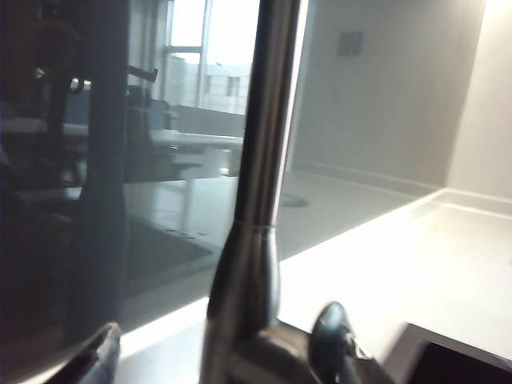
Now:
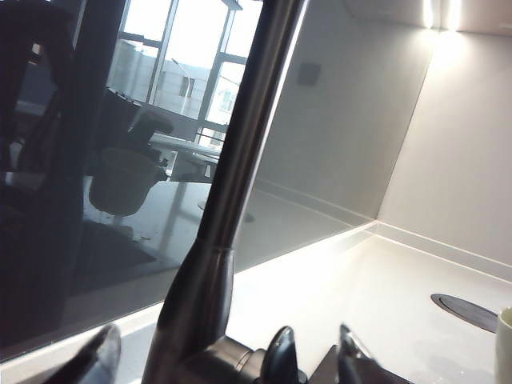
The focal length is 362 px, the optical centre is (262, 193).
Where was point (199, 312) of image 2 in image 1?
[246, 297]
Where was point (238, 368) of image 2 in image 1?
[295, 353]
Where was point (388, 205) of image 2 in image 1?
[456, 170]
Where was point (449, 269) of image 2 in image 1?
out of view
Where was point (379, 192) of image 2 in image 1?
[444, 158]
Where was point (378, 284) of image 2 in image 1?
[454, 256]
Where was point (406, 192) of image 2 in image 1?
[475, 154]
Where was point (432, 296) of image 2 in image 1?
out of view
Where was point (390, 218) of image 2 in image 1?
[461, 184]
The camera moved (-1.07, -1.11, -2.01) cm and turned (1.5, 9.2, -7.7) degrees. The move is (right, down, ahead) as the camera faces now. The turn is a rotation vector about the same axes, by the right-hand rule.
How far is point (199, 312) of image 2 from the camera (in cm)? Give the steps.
Same point in image 1: (246, 297)
Lens distortion: small
With the camera's turn undone = (246, 297) rotated by (-1.5, -9.2, 7.7) degrees = (172, 303)
Disparity in x = 172 − 199 = -27 px
Pixels from centre = 172 − 262 = -90 px
Depth = (focal length × move right − pixels from centre × move ahead) / disparity = (362 × (-1.07) − (-90) × (-2.01)) / (-27) = (-387.34 − 180.9) / (-27) = -568.24 / (-27) = 21.0 cm
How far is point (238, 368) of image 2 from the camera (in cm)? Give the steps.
Same point in image 1: (295, 353)
Lens distortion: small
With the camera's turn undone = (295, 353) rotated by (-1.5, -9.2, 7.7) degrees = (214, 364)
Disparity in x = 214 − 238 = -24 px
Pixels from centre = 214 − 262 = -48 px
Depth = (focal length × move right − pixels from centre × move ahead) / disparity = (362 × (-1.07) − (-48) × (-2.01)) / (-24) = (-387.34 − 96.48) / (-24) = -483.82 / (-24) = 20.2 cm
